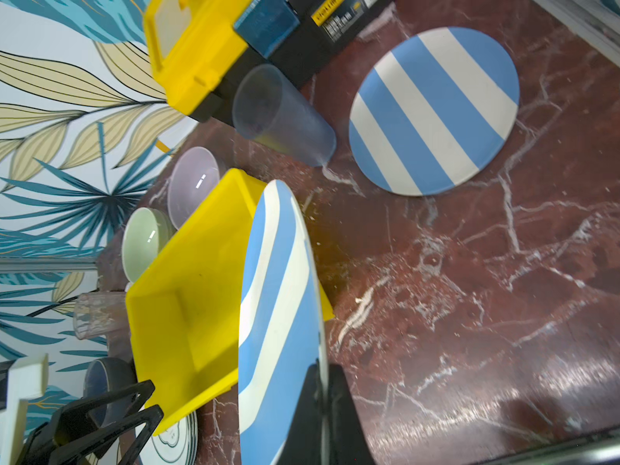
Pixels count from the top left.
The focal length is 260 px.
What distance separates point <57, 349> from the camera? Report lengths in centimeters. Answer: around 76.2 centimeters
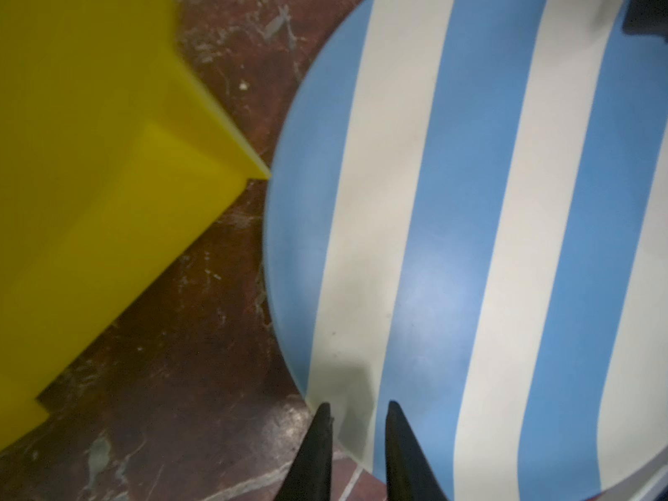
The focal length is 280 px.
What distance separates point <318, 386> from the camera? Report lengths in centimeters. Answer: around 10.1 centimeters
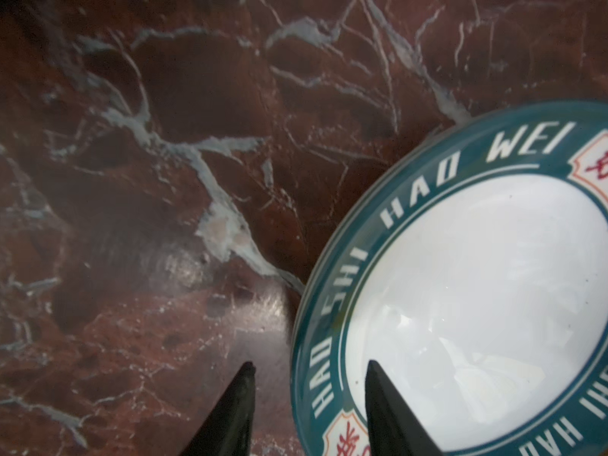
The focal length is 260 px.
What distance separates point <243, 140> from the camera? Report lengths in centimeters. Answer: around 10.4 centimeters
